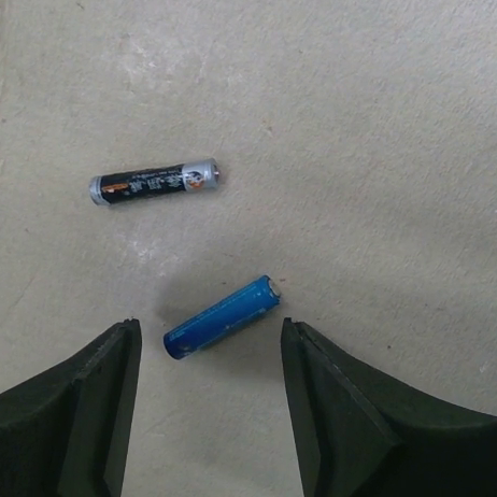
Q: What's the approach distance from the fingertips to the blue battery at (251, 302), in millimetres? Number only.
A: 6
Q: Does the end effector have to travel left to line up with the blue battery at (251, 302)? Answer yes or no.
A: no
